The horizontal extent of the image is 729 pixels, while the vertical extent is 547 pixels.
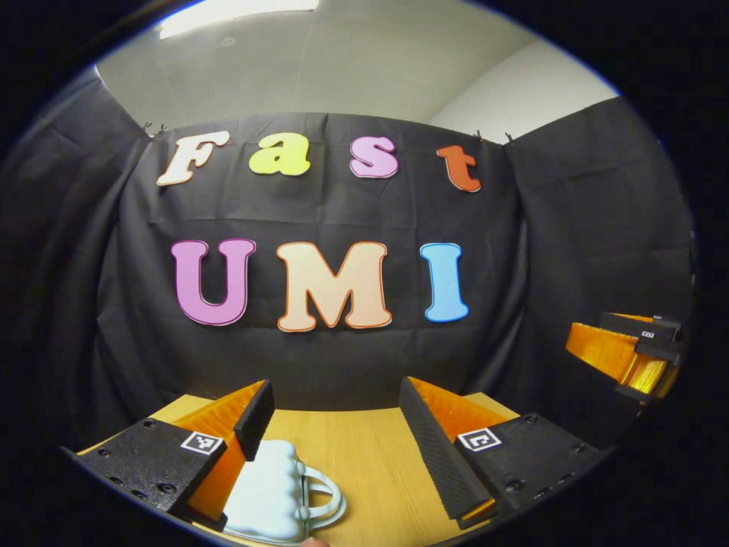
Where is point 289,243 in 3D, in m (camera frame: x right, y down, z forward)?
(-0.225, -0.104, 0.704)

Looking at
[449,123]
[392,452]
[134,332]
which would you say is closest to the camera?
[392,452]

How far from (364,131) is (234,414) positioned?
107.6cm

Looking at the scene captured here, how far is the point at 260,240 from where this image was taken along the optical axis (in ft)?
2.26

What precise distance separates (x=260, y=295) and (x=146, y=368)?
609 mm

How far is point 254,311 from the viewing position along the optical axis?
2.171 ft

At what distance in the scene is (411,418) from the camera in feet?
0.35

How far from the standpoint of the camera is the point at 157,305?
60.4 centimetres

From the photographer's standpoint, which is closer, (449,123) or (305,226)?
(305,226)

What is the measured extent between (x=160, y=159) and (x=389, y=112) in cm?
221.3

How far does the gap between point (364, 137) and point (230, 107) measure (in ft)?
6.13

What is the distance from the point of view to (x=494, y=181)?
3.111 feet

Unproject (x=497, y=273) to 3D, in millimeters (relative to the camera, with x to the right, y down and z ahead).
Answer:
(510, 0, 834)

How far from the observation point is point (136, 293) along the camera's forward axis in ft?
1.93

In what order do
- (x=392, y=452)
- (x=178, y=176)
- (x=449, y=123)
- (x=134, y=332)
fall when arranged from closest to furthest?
(x=392, y=452), (x=134, y=332), (x=178, y=176), (x=449, y=123)

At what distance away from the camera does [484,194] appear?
0.91 metres

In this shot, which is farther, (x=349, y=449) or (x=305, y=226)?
(x=305, y=226)

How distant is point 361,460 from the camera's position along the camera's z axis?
0.41 meters

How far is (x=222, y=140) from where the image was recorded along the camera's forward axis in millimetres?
715

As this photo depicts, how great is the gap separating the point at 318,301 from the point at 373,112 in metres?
2.38

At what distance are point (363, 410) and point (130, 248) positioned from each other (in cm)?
106.2

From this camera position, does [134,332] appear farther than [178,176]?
No

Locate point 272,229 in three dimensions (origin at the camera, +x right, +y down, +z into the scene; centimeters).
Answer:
(-28.3, -15.8, 70.1)
